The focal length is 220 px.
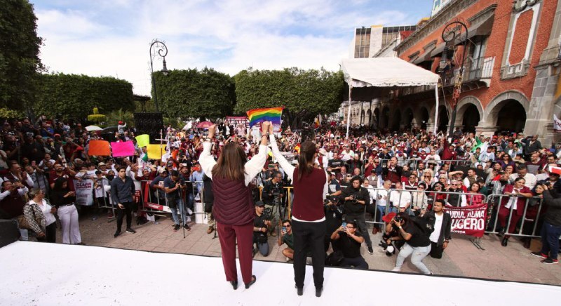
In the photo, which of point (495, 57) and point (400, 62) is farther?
point (400, 62)

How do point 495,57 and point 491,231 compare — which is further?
point 495,57

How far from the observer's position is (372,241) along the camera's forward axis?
5.18 meters

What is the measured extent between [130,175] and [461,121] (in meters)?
19.9

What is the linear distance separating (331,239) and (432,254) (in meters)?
2.34

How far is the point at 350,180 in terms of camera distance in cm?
560

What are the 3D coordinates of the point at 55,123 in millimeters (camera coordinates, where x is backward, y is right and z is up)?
(-13977, -14011, 1852)

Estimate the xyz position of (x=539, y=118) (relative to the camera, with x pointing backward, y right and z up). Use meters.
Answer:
(-10.12, 11.67, 1.53)

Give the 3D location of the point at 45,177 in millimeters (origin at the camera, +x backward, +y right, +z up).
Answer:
(-6586, -6869, -708)

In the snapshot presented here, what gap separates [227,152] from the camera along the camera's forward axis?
216 cm

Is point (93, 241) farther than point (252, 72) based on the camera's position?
No

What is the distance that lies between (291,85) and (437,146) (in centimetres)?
1373

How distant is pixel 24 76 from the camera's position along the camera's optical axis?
759 cm

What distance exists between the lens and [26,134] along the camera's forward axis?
801 centimetres

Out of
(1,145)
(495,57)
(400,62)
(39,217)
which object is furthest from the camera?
(400,62)

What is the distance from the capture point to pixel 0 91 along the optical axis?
22.4 feet

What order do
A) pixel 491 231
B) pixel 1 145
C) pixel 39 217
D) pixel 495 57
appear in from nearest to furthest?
pixel 39 217, pixel 491 231, pixel 1 145, pixel 495 57

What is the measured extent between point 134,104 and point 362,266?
113 feet

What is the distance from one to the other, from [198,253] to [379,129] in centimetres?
2456

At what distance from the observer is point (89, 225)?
6.04 metres

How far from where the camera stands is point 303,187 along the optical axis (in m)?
2.12

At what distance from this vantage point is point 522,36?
10969 millimetres

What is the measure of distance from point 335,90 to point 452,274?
19008 millimetres
